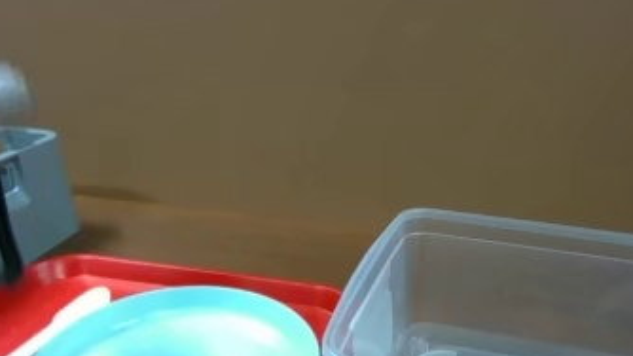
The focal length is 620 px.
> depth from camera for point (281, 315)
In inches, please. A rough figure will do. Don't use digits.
Seventeen inches
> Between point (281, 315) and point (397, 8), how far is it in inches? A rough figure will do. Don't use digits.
Twelve inches
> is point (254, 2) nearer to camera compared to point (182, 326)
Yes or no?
No
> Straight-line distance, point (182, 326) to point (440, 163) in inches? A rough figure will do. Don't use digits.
Eleven inches
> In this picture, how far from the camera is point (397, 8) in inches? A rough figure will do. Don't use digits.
Twenty-two inches
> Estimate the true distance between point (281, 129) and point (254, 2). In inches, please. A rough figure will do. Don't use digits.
Five inches
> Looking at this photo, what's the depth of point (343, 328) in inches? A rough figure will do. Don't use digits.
Twelve inches
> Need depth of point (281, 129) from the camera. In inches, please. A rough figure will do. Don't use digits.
Twenty-five inches
